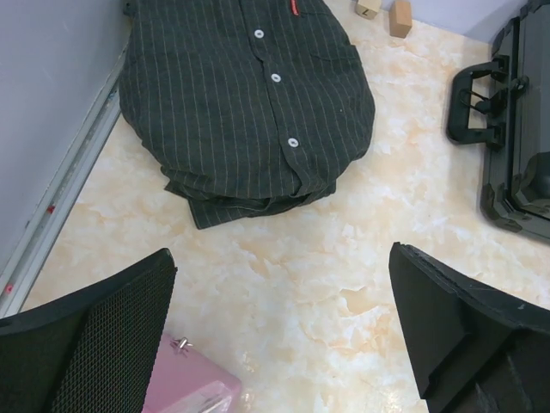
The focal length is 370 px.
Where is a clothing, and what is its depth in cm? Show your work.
Location: (248, 101)
Edges: (123, 114), (374, 114)
Size in the image = 374 − 123 = 251 px
Real size ≈ 29.0 cm
Distance from the camera = focal length × real size ÷ size in the image = 370 × 29.0 ÷ 251 = 42.7 cm
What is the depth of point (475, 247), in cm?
45.3
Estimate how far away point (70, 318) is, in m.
0.078
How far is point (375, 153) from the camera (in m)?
0.482
